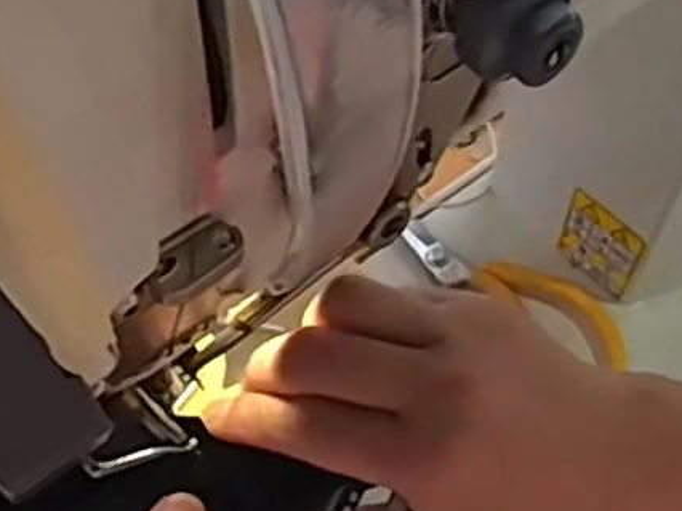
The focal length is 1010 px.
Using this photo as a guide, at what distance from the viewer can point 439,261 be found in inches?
22.41

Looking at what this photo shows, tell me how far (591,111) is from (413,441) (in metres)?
0.276

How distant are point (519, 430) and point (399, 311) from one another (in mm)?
52

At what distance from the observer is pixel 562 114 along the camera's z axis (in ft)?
1.741

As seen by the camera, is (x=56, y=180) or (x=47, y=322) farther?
(x=47, y=322)

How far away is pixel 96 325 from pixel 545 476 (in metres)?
0.166

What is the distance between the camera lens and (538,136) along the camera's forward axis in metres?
0.554

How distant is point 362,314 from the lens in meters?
0.299

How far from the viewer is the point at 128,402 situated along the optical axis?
301 mm

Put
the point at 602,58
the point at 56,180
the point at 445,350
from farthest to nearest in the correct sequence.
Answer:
the point at 602,58, the point at 445,350, the point at 56,180

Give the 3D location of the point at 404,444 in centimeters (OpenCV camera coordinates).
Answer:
(1.8, 5.5, 29.1)

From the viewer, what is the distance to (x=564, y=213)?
0.557 meters

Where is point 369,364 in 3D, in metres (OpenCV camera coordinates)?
(0.008, 0.032, 0.295)

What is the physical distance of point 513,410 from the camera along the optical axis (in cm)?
29.9

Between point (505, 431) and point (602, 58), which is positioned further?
point (602, 58)

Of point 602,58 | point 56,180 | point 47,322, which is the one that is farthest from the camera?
point 602,58

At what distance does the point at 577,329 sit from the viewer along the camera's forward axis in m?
0.546

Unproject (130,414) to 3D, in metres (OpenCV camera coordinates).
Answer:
(-0.061, 0.047, 0.303)

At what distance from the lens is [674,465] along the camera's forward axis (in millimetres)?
325

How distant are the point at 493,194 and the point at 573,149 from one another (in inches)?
3.08

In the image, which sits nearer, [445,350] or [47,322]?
[47,322]

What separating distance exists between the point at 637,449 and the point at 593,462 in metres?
0.018

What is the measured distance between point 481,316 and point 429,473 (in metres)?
0.052
